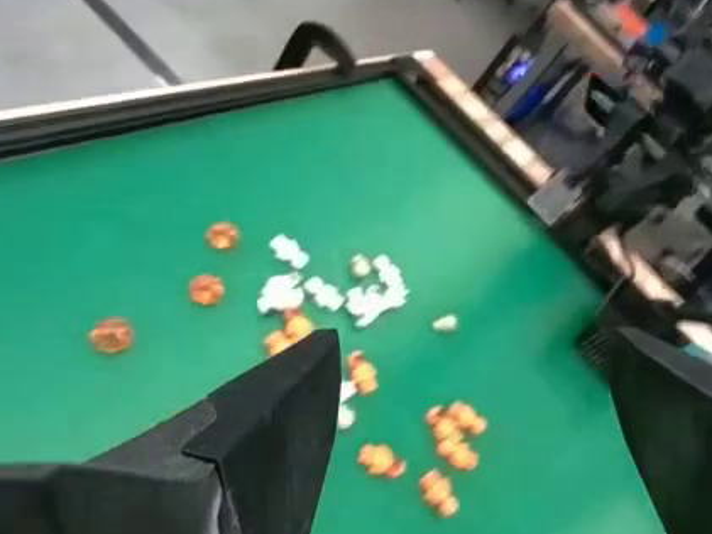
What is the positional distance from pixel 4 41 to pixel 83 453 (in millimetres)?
1799

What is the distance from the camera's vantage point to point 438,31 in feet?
11.556

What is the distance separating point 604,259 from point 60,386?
2.272 ft

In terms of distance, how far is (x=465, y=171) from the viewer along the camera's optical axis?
2.475 ft

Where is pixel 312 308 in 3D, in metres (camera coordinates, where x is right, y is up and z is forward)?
(-0.036, -0.035, 0.477)

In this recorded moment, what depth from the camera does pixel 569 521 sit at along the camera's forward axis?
1.527 ft

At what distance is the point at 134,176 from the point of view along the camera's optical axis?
0.472m

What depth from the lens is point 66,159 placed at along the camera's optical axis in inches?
17.71

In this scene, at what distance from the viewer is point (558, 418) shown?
0.540 m

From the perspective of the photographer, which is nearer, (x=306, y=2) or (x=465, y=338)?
(x=465, y=338)

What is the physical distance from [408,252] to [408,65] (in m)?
0.401

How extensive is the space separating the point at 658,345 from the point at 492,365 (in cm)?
46.8

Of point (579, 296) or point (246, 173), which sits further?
point (579, 296)

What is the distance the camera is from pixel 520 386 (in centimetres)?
54.2

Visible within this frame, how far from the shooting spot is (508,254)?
0.678 m

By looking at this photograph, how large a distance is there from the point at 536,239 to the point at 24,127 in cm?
58.2

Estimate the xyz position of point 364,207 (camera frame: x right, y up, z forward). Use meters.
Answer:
(0.011, 0.065, 0.595)

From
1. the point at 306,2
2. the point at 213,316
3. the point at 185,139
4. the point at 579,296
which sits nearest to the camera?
the point at 213,316

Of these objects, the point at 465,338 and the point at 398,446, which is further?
the point at 465,338

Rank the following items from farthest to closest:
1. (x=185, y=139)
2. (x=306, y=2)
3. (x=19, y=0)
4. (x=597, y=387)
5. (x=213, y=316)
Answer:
(x=306, y=2) → (x=19, y=0) → (x=597, y=387) → (x=185, y=139) → (x=213, y=316)

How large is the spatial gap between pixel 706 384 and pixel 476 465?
0.414m

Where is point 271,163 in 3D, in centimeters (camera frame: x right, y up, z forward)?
(-8.3, 10.5, 56.5)

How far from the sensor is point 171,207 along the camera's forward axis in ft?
1.548
